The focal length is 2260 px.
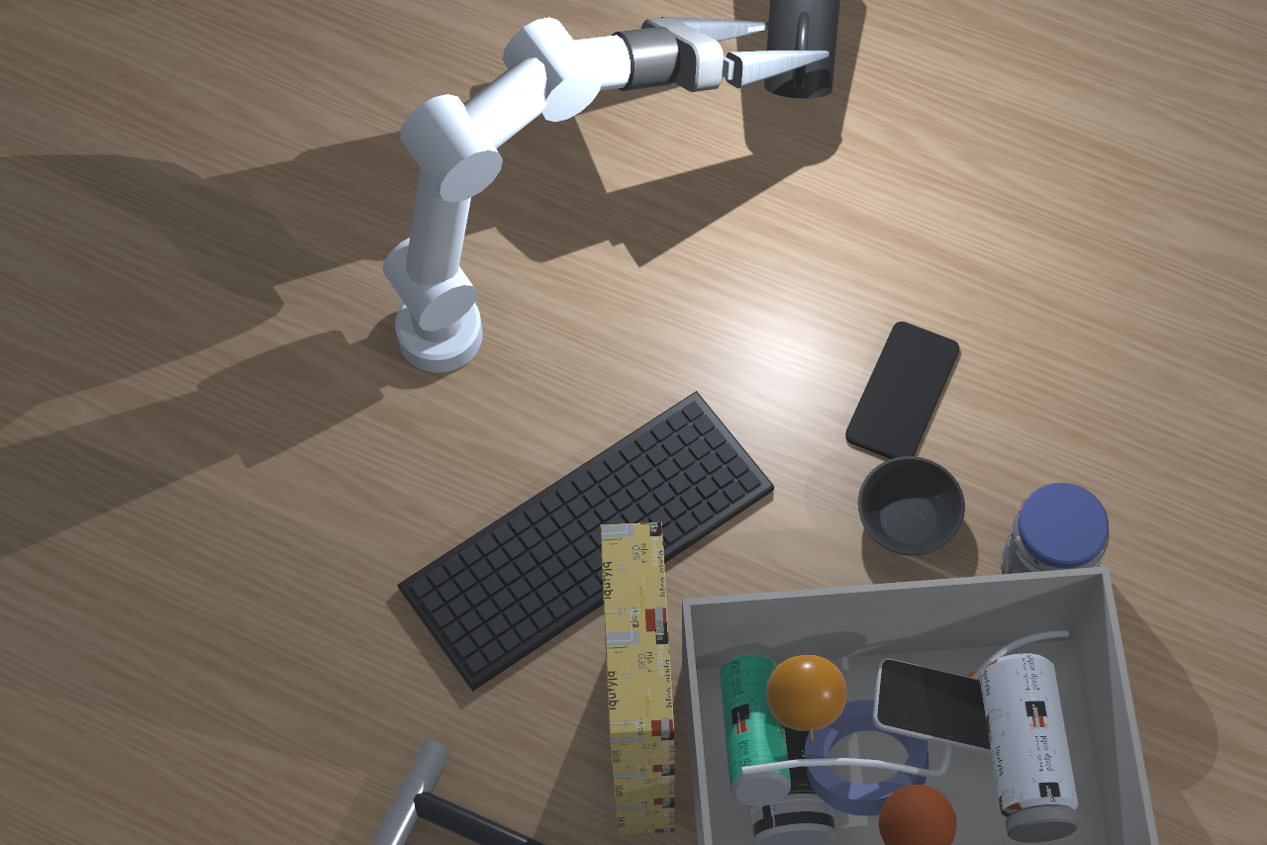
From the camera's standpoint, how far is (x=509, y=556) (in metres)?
2.190

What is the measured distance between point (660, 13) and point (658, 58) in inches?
14.19

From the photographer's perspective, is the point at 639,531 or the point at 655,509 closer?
the point at 639,531

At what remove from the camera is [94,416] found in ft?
7.484

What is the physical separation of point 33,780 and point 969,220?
3.590 feet

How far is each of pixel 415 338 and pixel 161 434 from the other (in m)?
0.272

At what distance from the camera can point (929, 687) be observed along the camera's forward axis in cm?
200.0

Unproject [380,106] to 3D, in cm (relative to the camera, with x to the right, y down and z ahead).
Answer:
(-27.3, -34.2, 244.1)

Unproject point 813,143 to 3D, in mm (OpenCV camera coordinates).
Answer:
(192, -297, 2410)

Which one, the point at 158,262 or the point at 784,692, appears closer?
the point at 784,692

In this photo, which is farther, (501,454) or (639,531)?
(501,454)

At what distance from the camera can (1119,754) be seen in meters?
1.992

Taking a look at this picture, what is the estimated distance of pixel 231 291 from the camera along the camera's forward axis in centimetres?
234.2

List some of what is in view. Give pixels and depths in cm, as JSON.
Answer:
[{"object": "phone", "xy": [902, 391], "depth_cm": 226.8}, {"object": "jar", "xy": [1029, 748], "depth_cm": 192.0}]

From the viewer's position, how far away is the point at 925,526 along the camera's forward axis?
86.90 inches

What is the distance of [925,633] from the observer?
2.108 m

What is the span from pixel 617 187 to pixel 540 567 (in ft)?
1.463

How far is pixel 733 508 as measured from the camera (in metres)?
2.209
